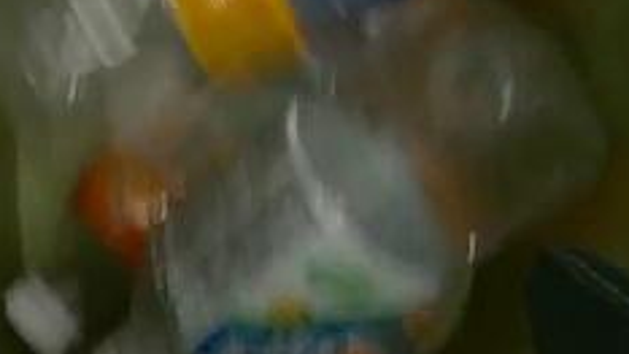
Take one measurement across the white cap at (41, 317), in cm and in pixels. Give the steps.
True size: about 3.2 cm
Edges: (10, 286), (71, 347)
Size in the image = sqrt((71 - 10)^2 + (347 - 286)^2) = 86 px
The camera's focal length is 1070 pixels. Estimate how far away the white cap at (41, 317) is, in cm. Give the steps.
Depth = focal length * true size / size in the image = 1070 * 3.2 / 86 = 39.8 cm
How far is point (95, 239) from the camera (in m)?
0.418
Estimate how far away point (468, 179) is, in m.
0.314
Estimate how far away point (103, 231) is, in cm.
41.1
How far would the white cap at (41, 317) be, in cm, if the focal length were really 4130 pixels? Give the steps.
Depth = focal length * true size / size in the image = 4130 * 3.2 / 86 = 153.7 cm
